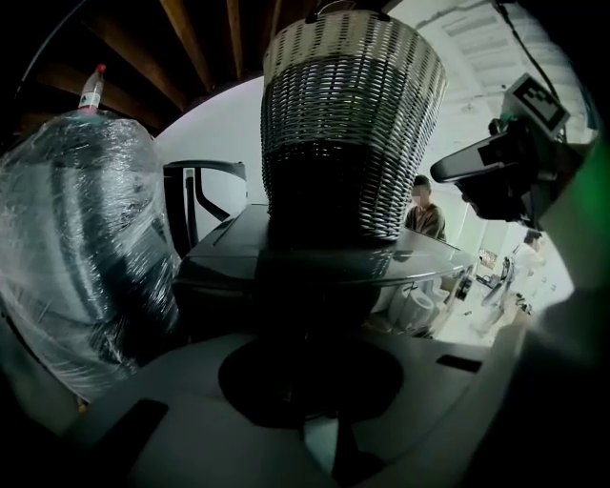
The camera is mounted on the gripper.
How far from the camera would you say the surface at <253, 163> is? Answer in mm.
1180 millimetres
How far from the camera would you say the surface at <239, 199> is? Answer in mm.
916 millimetres
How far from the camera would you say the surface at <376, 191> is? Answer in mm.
203 millimetres
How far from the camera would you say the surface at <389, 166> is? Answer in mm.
188 millimetres
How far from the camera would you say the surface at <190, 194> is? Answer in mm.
727 millimetres
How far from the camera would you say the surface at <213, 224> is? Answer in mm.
835 millimetres
